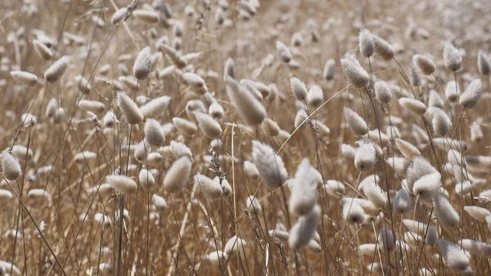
please estimate depth for the soft grass plume at (x=268, y=165)
Measure in inches. Answer in a sentence.
The range from the camera to the soft grass plume at (x=268, y=165) is 17.9 in.
please estimate depth for the white fluffy seed head at (x=304, y=189)
Measure in inches. Answer in a sentence.
The range from the camera to the white fluffy seed head at (x=304, y=189) is 16.8 in.
please estimate depth for the point at (x=212, y=130)
Measure in inches. Answer in a sentence.
The range from the camera to the point at (x=212, y=130) is 23.3 in.
